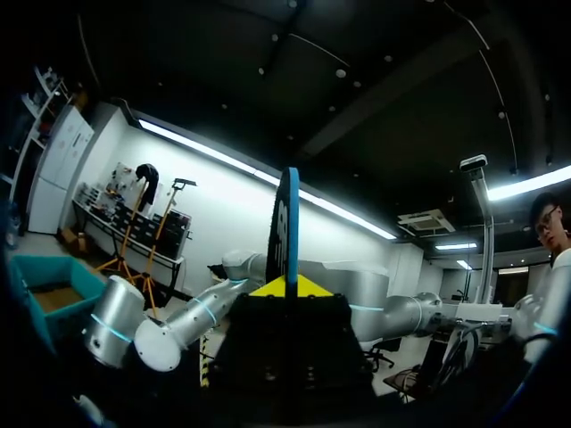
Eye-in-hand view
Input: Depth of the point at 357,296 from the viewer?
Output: About 0.286 metres from the camera.
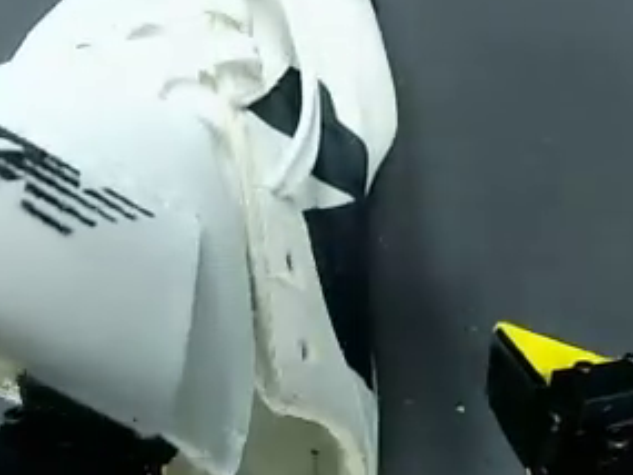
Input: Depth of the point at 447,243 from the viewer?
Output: About 0.182 metres from the camera.
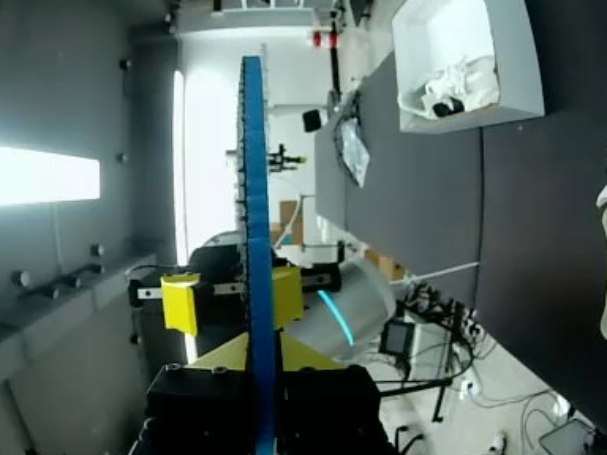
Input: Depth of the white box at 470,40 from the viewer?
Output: About 0.532 metres from the camera.
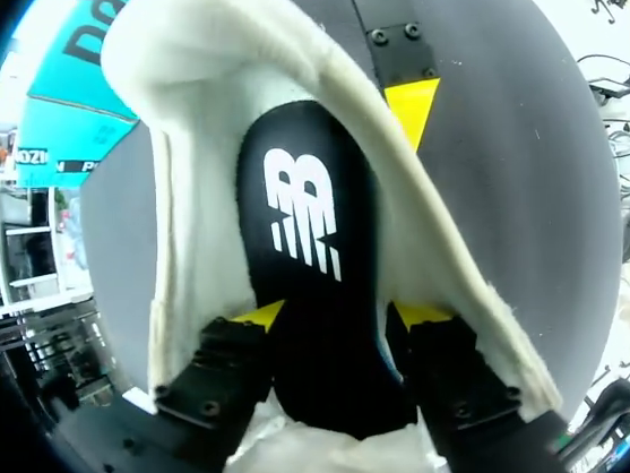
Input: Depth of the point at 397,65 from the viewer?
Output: About 0.061 metres from the camera.
